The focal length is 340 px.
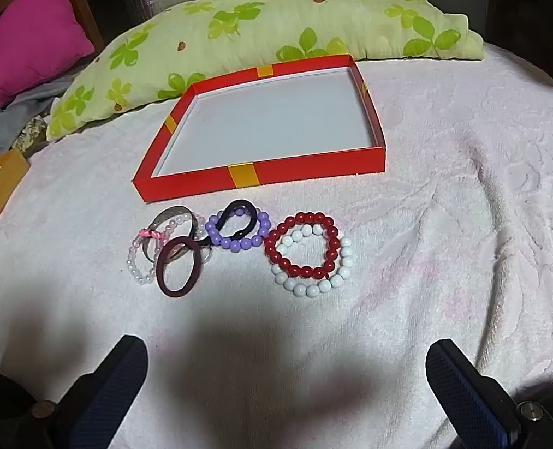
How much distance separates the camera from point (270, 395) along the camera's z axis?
0.677ft

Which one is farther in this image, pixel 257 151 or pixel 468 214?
pixel 257 151

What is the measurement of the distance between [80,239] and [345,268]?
12.15 inches

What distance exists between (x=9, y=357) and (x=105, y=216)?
0.21 metres

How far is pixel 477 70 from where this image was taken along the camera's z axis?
0.46 meters

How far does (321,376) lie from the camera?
208mm

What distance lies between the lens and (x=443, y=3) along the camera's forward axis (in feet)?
2.77

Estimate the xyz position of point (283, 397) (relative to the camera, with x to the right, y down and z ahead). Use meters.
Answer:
(0.004, 0.116, 0.204)

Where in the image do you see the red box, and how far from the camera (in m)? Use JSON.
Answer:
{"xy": [262, 175], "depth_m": 0.327}

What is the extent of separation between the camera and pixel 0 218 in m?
0.48

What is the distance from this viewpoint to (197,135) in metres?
0.44

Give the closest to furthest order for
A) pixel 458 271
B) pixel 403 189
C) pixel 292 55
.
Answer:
pixel 458 271 < pixel 403 189 < pixel 292 55

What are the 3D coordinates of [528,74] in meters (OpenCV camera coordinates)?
(0.463, -0.287, 0.445)

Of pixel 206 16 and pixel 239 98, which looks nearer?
pixel 239 98

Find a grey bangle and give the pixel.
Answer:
(163, 217)

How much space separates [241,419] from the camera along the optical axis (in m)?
0.20

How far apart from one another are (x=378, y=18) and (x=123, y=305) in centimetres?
56.5

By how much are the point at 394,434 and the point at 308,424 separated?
5.8 centimetres

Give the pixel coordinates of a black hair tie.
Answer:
(239,216)

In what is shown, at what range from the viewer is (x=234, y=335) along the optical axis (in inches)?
9.41

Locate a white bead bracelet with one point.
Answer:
(312, 290)
